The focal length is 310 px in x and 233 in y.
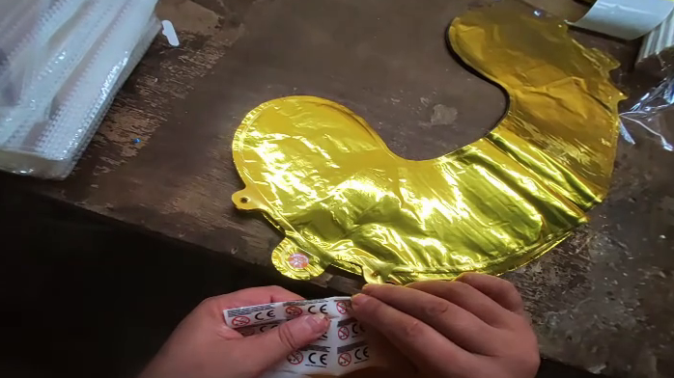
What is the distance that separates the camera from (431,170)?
0.933 feet

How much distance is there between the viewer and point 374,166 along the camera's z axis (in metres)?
0.273

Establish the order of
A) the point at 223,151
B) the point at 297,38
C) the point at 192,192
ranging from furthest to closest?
the point at 297,38 → the point at 223,151 → the point at 192,192

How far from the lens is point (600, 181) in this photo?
0.323m

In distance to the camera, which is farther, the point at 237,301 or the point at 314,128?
the point at 314,128

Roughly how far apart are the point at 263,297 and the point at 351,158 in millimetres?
166

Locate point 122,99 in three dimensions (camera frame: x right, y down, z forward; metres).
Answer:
(-0.167, -0.090, 0.254)

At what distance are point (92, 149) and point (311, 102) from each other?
177 mm

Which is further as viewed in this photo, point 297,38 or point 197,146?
point 297,38

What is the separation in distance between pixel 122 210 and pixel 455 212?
261 millimetres

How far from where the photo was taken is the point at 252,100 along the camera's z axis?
0.931 ft

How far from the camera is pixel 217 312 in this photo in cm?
15.3

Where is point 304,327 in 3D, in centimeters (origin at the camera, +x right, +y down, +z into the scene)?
(-1.8, 10.0, 15.1)

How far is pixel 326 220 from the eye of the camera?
23.4cm

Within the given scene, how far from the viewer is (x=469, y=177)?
11.26 inches

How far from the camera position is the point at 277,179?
24.2 centimetres

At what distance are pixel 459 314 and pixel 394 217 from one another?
0.419 ft

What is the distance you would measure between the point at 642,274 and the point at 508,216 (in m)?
0.165

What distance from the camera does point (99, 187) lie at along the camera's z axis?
0.214 meters

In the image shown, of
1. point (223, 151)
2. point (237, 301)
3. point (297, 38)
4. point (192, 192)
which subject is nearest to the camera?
point (237, 301)

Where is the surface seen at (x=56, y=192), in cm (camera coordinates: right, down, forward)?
(-19.7, 0.3, 20.7)

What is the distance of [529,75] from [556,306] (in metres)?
0.307
